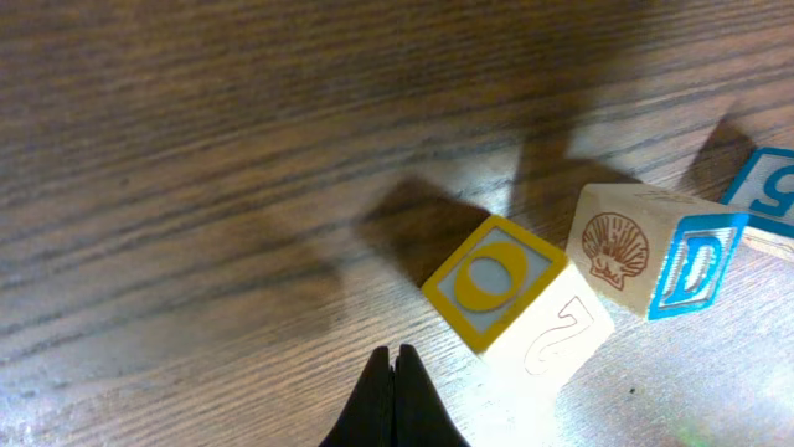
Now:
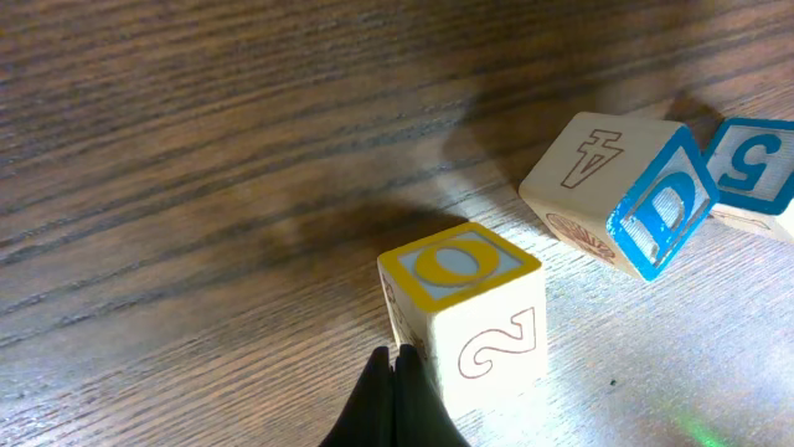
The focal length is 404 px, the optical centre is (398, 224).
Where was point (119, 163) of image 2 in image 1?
[231, 161]
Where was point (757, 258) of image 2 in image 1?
[771, 280]
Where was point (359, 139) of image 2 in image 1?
[440, 150]
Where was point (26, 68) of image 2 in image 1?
[166, 71]
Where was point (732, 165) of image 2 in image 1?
[764, 192]
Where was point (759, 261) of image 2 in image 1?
[773, 282]
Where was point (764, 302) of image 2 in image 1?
[773, 321]
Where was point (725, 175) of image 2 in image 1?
[756, 201]
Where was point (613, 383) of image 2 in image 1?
[632, 391]
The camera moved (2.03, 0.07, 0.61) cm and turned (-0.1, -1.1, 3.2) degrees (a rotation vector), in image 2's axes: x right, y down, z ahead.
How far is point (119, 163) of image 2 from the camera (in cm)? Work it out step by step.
Same point in image 1: (231, 161)
Lens distortion: small
Without the rotation = (231, 161) rotated by (0.1, 1.1, -3.2) degrees = (237, 170)
Shift in x = 237 - 119 = 118 px
Pixels from centre = 237 - 398 = -161 px
Depth = (focal length · move right - pixels from centre · move ahead) / shift = (404 · 2.03 - (-161) · 0.61) / 118 = (820.12 - (-98.21)) / 118 = 918.33 / 118 = 7.8 cm
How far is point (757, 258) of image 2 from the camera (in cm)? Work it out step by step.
Same point in image 1: (771, 280)
Lens distortion: small
Without the rotation = (771, 280) rotated by (0.1, 1.1, -3.2) degrees = (788, 259)
Shift in x = 788 - 757 = 31 px
Pixels from centre = 788 - 398 = 390 px
Depth = (focal length · move right - pixels from centre · move ahead) / shift = (404 · 2.03 - 390 · 0.61) / 31 = (820.12 - 237.9) / 31 = 582.22 / 31 = 18.8 cm
